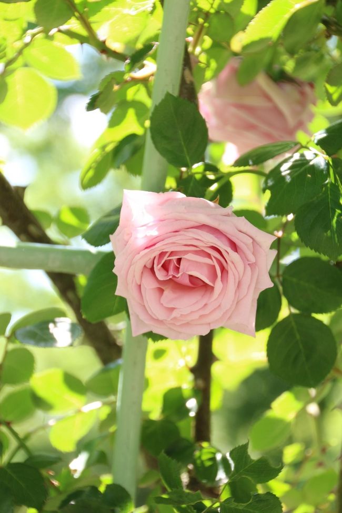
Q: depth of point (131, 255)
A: roughly 50.0cm
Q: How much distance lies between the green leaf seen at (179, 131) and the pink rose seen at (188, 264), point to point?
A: roughly 9.5cm
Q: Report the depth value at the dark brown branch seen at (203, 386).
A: roughly 71.3cm
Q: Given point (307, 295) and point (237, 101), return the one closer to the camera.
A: point (307, 295)
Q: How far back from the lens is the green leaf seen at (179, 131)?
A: roughly 55.2cm
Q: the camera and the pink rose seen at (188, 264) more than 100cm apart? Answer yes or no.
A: no
